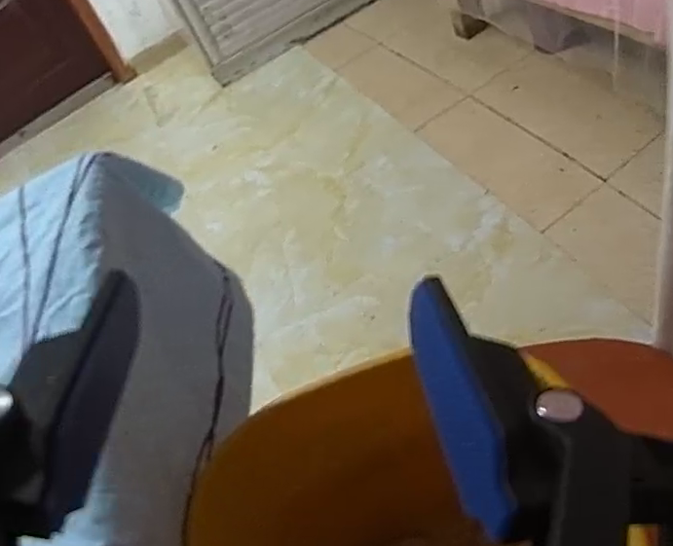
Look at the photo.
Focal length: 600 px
Guess how far the spot at pixel (348, 468) is from the lens. [inches] Just the number.

14.9

depth from camera for the spot at pixel (361, 387)
[inches] Just the number.

13.3

Between the spot at pixel (114, 221) and the spot at pixel (441, 55), which is further from where the shot was taken?

spot at pixel (441, 55)

which of the spot at pixel (108, 291) and the spot at pixel (545, 122) does the camera see from farther away

spot at pixel (545, 122)

what's the real distance the spot at pixel (361, 387) to the spot at pixel (114, 221)
[inches] Just the number.

6.9

What's the depth to the spot at pixel (428, 241)? [inches] Just the number.

49.5

